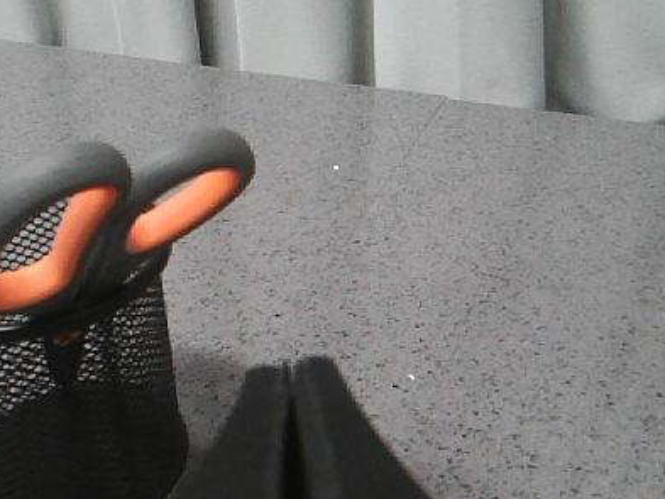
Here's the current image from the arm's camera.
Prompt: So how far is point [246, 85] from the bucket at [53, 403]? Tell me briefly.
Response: It's about 0.438 metres.

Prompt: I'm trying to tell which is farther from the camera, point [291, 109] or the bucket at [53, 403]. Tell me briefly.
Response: Point [291, 109], I'd say.

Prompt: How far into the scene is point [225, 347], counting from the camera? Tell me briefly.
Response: I'd say 0.379 metres.

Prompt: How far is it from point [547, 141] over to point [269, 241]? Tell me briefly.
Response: Close to 0.216 metres.

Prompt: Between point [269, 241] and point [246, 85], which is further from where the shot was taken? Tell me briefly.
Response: Point [246, 85] is farther.

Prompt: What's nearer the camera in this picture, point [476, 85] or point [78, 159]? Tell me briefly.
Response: Point [78, 159] is nearer the lens.

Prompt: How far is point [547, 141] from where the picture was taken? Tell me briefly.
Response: Around 0.558 metres.

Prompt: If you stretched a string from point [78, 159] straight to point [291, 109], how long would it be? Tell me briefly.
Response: 0.430 metres or so.

